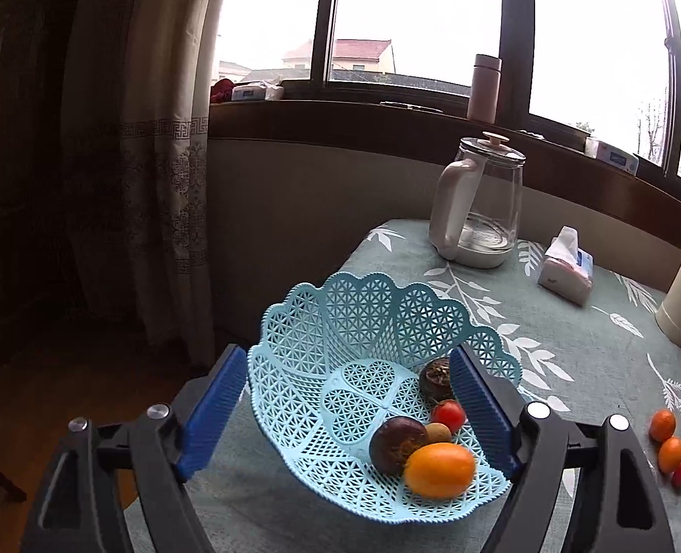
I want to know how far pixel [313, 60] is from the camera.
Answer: 71.0 cm
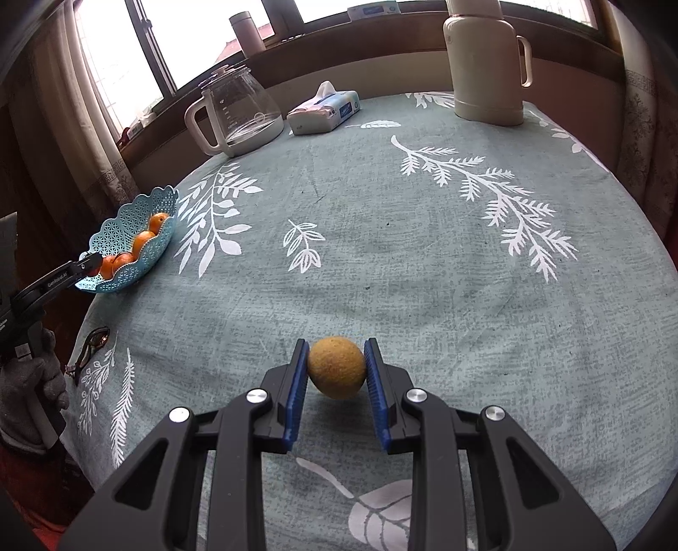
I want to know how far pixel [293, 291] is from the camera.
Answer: 18.9 cm
